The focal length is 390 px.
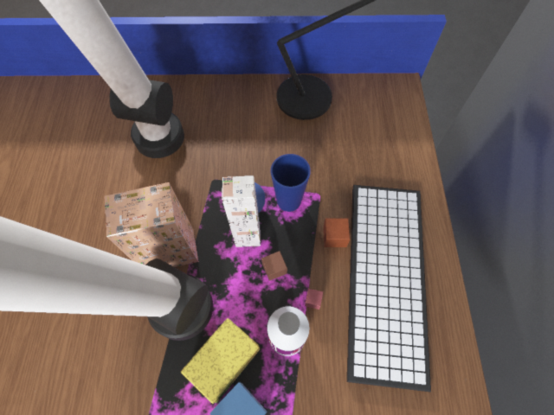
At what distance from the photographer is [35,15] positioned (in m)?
2.09

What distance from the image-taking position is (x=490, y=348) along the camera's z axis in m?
0.93

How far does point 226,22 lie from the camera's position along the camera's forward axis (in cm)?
79.5

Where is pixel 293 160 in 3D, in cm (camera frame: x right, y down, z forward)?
(3.0, -8.3, 69.2)

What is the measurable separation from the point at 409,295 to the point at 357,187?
224 millimetres

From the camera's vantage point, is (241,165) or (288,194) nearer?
(288,194)

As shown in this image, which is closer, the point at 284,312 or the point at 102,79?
the point at 284,312

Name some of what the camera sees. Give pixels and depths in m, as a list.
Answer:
- box (151, 226): 0.550 m
- block (313, 298): 0.661 m
- cup (290, 176): 0.735 m

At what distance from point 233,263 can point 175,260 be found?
10.3 cm

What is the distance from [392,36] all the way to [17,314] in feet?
2.92

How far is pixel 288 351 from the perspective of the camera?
582mm

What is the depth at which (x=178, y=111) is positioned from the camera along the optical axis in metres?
0.87

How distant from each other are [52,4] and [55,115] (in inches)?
18.19

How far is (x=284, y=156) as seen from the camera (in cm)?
68.2

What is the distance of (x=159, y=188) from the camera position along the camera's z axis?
57.6cm

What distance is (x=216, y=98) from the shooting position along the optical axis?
0.89 meters

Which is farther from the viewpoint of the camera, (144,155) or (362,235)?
(144,155)

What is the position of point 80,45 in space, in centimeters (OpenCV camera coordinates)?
(-26.9, -22.2, 53.8)
